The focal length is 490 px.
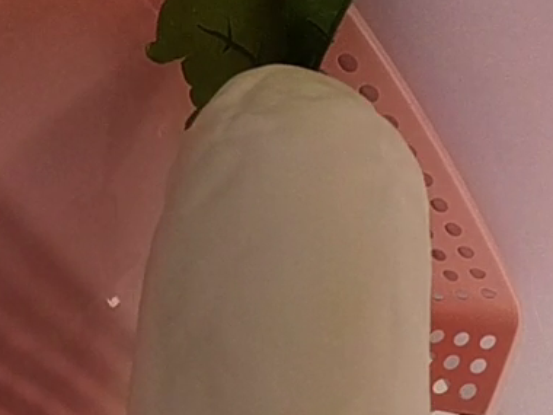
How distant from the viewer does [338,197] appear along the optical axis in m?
0.074

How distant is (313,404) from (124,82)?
173mm

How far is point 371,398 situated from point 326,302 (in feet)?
0.049

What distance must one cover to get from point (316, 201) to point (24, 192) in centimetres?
13.9

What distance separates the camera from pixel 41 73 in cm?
17.7

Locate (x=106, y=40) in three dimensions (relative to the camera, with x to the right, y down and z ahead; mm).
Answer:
(-72, -73, 195)

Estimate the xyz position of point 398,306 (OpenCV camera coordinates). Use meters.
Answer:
(0.018, 0.015, 0.071)

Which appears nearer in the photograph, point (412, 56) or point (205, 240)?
point (205, 240)

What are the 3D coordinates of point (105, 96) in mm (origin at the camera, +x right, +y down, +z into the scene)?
(-70, -47, 192)

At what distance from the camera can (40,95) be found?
0.176 metres

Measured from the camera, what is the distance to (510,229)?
227mm

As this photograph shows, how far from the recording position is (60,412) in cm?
16.3

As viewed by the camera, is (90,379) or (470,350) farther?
(470,350)

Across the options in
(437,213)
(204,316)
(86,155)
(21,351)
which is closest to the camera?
(204,316)

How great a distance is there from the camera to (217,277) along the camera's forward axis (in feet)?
0.225

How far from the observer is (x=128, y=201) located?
7.64 inches

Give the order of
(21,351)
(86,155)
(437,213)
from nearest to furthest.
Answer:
(21,351), (86,155), (437,213)

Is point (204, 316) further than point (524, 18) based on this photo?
No

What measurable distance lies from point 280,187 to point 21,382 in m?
0.142

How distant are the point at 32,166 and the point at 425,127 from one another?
153 mm

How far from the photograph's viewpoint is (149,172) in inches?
7.91

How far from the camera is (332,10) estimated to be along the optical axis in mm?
137

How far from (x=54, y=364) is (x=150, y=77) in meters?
0.125
